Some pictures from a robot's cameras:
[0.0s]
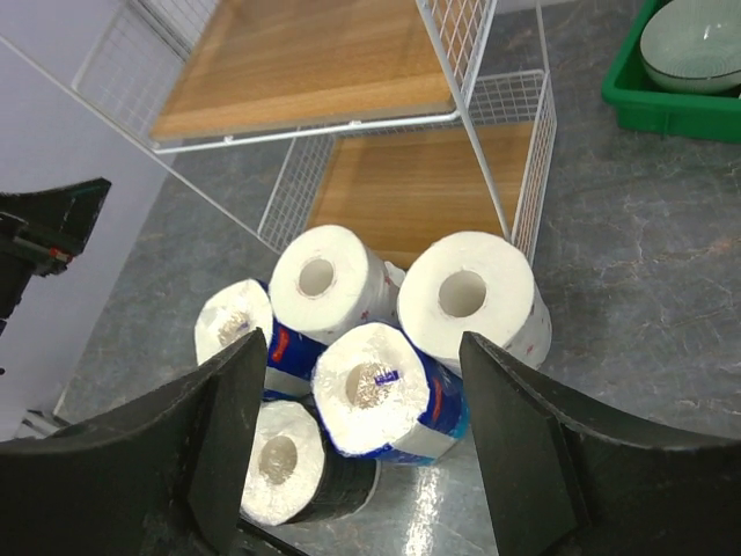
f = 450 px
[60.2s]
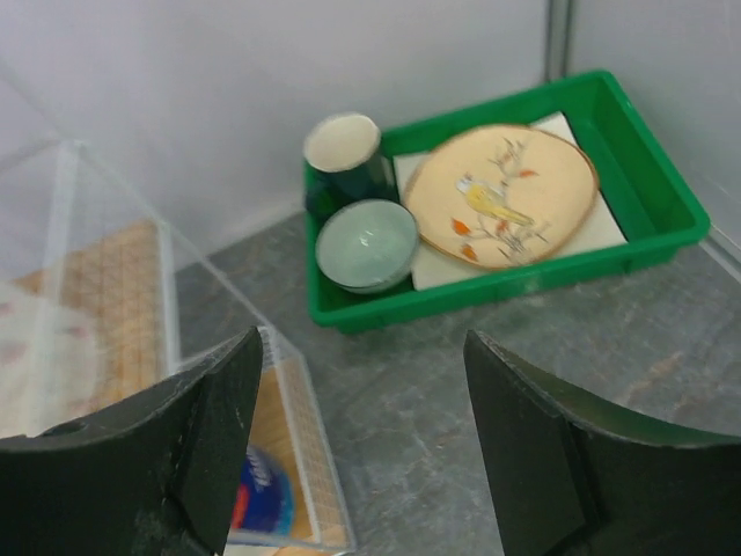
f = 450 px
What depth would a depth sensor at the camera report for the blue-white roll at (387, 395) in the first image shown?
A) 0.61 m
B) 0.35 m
B) 0.35 m

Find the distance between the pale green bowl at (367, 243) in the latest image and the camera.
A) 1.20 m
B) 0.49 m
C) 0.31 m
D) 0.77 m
B) 0.49 m

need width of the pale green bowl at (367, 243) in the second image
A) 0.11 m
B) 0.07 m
A) 0.11 m

